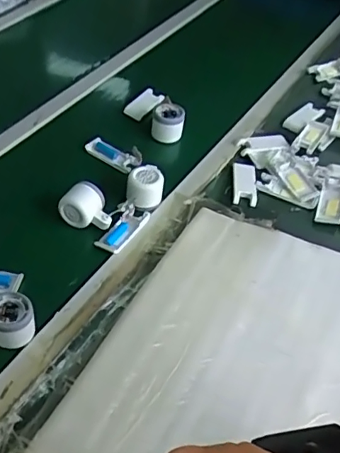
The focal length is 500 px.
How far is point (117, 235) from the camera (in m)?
0.76
